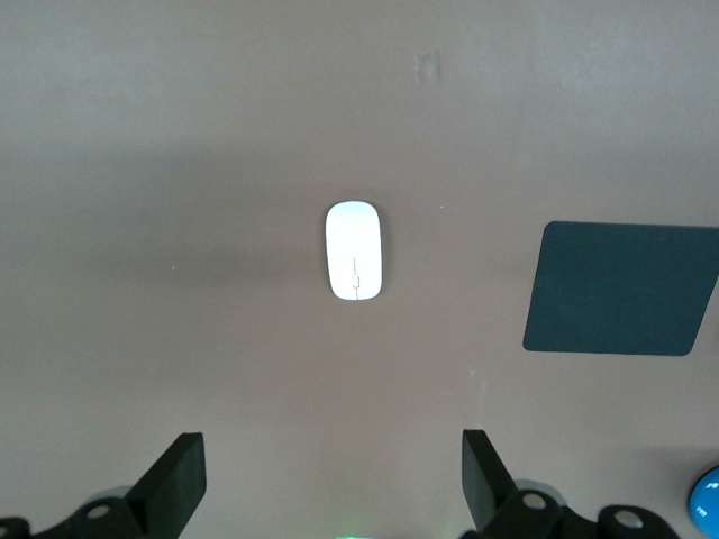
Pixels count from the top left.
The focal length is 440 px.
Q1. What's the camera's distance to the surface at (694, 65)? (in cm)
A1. around 41.1cm

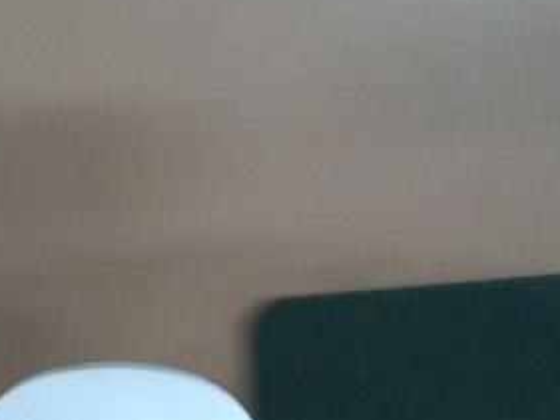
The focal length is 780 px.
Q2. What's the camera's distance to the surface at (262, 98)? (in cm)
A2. around 21.5cm

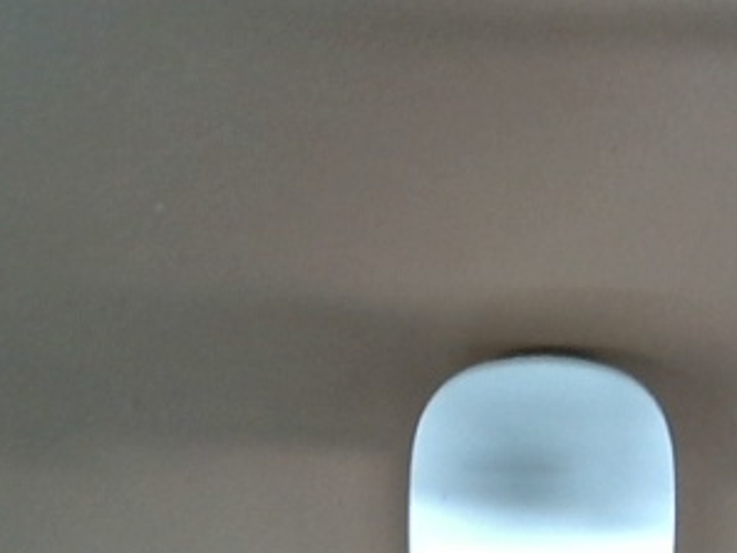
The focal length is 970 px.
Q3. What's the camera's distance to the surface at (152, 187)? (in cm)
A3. around 20.6cm

